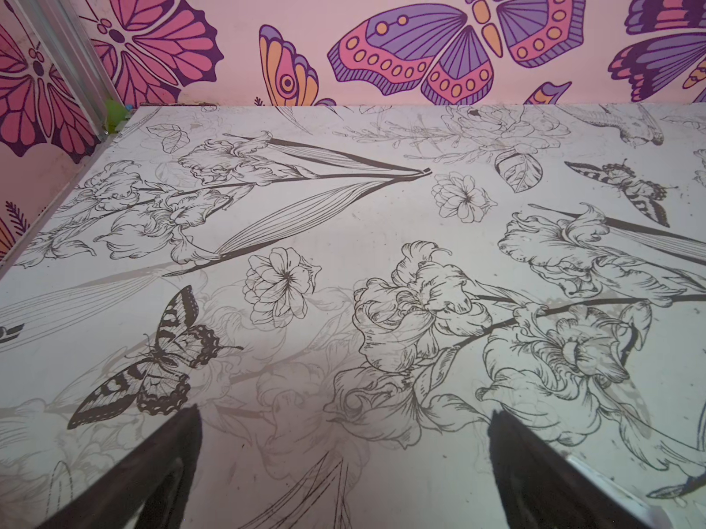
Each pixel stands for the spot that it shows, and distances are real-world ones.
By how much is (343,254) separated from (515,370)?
0.132 m

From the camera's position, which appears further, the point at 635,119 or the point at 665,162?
the point at 635,119

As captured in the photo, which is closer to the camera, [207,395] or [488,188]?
[207,395]

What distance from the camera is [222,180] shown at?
27.7 centimetres

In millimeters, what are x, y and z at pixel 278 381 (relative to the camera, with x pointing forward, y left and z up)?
(172, 44, -63)

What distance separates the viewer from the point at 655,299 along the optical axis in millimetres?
215

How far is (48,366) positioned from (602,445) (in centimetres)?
31.2

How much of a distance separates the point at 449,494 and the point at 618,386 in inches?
4.64

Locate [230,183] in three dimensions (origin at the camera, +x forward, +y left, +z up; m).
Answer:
(0.275, 0.116, 0.072)

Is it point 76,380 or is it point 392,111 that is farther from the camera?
point 392,111

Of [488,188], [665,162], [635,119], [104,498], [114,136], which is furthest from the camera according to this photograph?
[635,119]

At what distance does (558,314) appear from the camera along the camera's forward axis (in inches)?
8.08

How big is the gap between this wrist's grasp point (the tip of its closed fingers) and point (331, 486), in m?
0.071

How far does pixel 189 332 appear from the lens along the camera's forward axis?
0.614 feet

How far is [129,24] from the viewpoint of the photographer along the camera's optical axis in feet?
1.066

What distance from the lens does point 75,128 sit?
34.9cm

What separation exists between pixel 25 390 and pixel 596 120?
568 mm

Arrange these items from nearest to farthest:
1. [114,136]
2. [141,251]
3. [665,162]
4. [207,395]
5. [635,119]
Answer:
1. [207,395]
2. [141,251]
3. [665,162]
4. [114,136]
5. [635,119]

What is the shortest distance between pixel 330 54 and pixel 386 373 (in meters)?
0.358

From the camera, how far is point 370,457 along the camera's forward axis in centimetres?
15.2

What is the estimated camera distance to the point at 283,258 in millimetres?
224

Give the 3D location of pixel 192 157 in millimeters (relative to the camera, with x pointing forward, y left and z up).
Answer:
(297, 165, 103)

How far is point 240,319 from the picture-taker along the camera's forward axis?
0.637 ft

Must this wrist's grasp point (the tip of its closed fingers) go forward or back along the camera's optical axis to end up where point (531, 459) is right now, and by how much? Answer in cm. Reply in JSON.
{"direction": "back", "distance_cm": 1.9}

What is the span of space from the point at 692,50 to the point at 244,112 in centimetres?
56.9

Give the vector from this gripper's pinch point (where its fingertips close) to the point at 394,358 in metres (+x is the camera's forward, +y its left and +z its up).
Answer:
(0.088, -0.029, -0.004)

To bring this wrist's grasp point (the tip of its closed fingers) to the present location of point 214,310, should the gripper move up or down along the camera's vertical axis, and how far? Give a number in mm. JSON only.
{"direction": "up", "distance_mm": 21}
